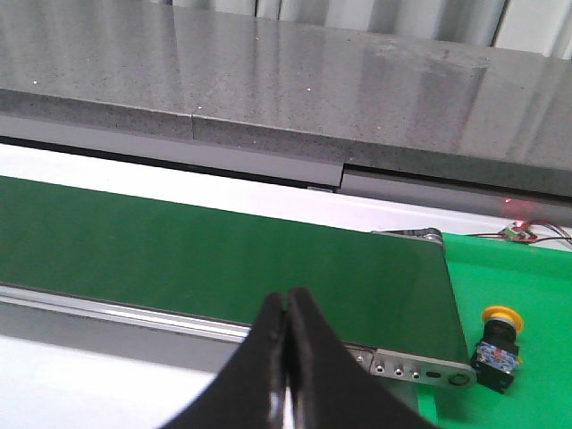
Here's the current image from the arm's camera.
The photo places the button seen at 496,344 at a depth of 16.2 inches.
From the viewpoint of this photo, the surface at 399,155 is 23.5 inches away.
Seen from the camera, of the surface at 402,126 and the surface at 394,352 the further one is the surface at 402,126.
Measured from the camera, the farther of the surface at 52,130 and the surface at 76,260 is the surface at 52,130.
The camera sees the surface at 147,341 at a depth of 16.6 inches.
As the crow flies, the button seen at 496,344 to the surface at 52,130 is 25.3 inches.
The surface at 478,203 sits 25.2 inches from the camera.
